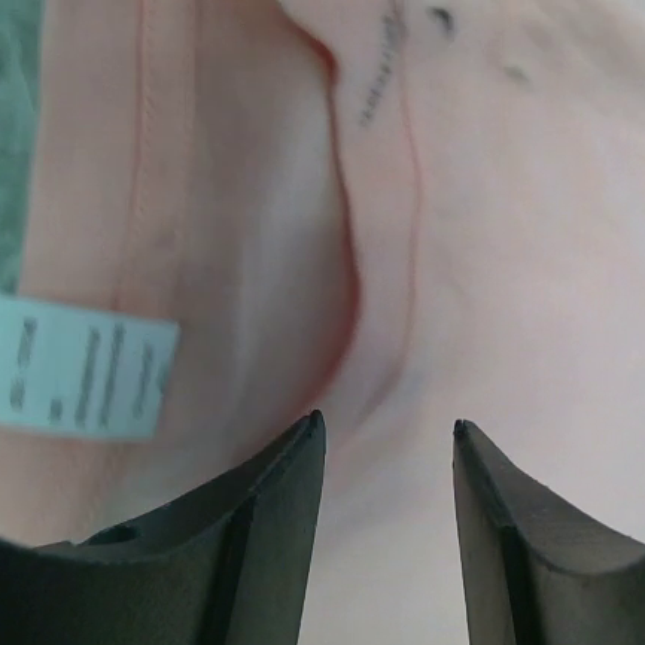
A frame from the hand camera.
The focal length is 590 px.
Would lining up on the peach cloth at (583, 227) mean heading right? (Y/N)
Y

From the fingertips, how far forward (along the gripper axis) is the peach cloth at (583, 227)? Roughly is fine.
Ignoring sideways offset, the peach cloth at (583, 227) is ahead of the fingertips along the gripper's pointing direction by 0.07 m.

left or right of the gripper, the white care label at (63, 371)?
Relative to the end effector, the white care label at (63, 371) falls on the left.

